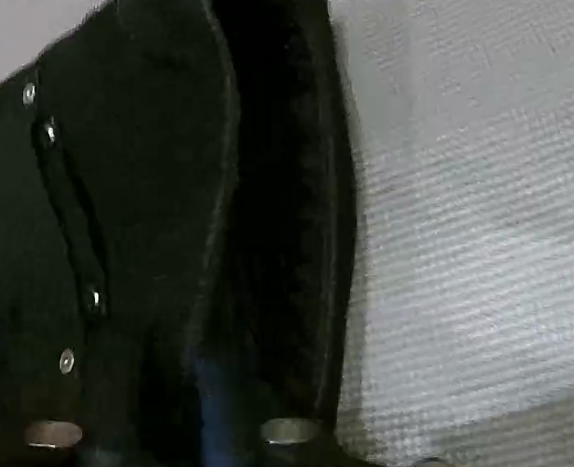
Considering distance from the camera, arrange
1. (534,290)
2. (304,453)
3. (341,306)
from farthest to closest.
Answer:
1. (341,306)
2. (534,290)
3. (304,453)

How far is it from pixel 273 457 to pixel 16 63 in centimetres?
33.2

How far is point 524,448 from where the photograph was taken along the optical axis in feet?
0.359

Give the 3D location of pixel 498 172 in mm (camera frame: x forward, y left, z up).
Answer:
(137, -62, 16)

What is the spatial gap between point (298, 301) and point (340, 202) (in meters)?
0.031

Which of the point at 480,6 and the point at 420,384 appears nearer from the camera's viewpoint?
the point at 420,384

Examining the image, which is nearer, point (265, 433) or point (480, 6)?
point (265, 433)

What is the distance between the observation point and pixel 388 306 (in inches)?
5.50

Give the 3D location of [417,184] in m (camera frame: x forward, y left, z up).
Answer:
(0.148, -0.040, 0.014)

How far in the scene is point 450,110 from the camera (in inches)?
5.93

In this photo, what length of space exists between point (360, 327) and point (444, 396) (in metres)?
0.032

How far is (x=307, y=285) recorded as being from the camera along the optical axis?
0.142 meters

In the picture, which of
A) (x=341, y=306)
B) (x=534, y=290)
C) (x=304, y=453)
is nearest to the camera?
(x=304, y=453)

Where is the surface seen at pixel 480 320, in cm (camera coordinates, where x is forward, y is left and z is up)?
(12.7, -5.2, -2.3)

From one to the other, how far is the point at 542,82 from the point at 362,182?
0.067m

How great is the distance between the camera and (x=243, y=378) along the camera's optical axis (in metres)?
0.100

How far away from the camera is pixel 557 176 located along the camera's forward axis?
0.128 m

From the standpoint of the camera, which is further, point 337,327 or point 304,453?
point 337,327

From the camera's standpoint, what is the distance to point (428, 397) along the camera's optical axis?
0.126 metres

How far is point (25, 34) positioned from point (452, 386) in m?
0.356

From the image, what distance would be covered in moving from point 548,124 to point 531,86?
14 millimetres

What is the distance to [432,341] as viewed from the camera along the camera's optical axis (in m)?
0.131

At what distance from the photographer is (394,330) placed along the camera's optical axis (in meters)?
0.137
